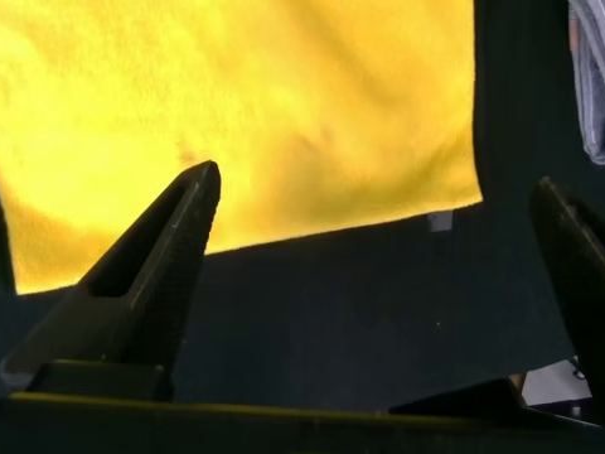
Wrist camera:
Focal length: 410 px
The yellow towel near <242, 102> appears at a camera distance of 226 mm.
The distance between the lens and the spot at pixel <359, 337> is 313 mm.
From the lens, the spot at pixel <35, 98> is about 209 mm away.
